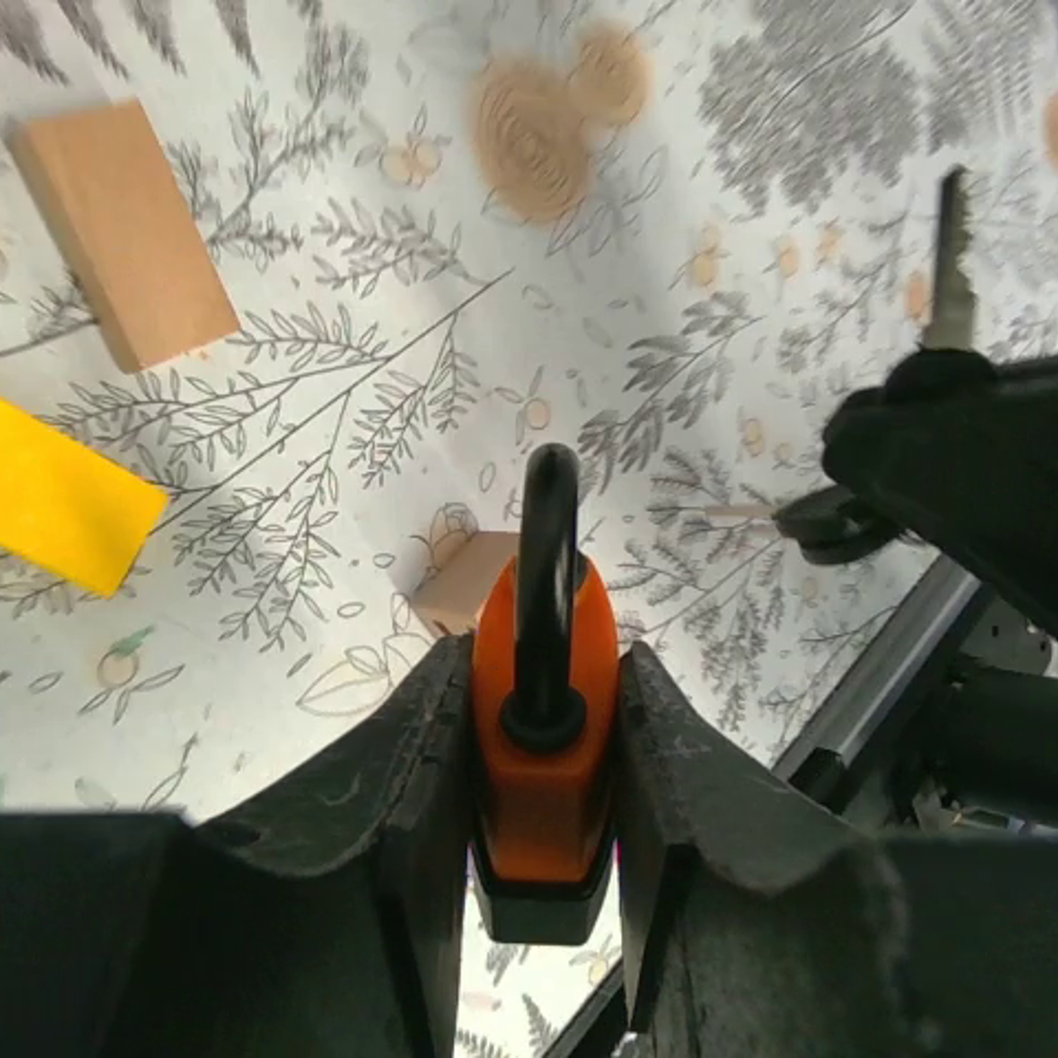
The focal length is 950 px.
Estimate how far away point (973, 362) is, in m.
0.168
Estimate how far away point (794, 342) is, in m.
0.355
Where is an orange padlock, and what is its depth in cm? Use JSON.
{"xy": [543, 717], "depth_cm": 11.5}
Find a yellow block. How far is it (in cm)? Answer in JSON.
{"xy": [9, 477], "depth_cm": 17.9}
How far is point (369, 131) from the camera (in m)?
0.238
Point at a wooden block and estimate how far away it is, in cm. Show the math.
Position in the image: (124, 232)
Opposite edges: (64, 257), (183, 200)
Apparent size = √((183 - 64)² + (257 - 200)²) = 132 px
Physical size ≈ 2.7 cm
Distance = focal length × physical size / apparent size = 950 × 2.7 / 132 = 19.4 cm
